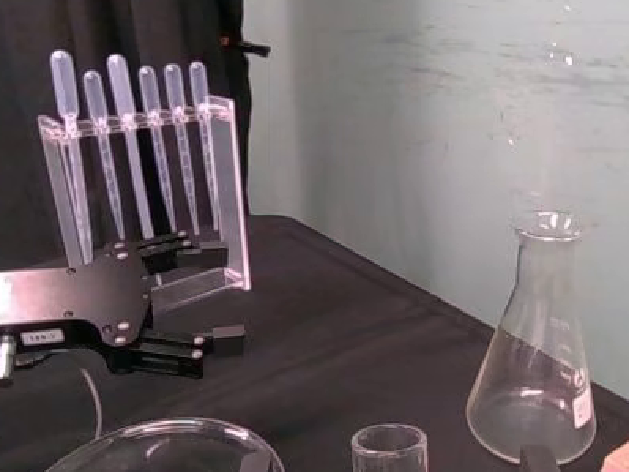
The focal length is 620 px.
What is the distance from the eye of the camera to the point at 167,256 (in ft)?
1.355

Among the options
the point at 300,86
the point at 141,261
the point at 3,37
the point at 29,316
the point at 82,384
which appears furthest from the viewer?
the point at 300,86

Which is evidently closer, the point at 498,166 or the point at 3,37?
the point at 498,166

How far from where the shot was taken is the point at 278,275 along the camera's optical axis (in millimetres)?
682

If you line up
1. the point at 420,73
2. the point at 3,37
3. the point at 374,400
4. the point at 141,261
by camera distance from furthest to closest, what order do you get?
1. the point at 3,37
2. the point at 420,73
3. the point at 374,400
4. the point at 141,261

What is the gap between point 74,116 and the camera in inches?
20.48

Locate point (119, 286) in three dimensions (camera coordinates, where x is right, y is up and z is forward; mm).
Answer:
(-115, -30, 376)

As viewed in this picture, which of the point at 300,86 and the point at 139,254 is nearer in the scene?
the point at 139,254

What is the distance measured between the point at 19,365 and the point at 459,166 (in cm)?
69.5

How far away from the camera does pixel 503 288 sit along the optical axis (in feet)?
2.962

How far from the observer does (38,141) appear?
1.123m

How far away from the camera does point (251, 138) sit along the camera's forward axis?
1.531 meters

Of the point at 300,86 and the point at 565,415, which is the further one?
the point at 300,86

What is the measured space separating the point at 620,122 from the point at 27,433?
654 millimetres

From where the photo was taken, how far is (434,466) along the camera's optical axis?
0.390 m

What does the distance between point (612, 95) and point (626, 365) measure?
0.332 meters

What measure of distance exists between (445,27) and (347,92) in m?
0.284

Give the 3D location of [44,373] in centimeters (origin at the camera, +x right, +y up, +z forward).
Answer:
(-22.5, -11.6, 53.4)

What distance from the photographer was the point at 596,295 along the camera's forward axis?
0.761 metres

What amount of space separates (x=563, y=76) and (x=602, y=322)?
1.024ft

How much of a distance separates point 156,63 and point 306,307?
45.6 cm

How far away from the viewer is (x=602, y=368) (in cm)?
77.9

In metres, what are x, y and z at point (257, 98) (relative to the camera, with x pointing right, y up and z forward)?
(-0.128, 0.316, 1.455)
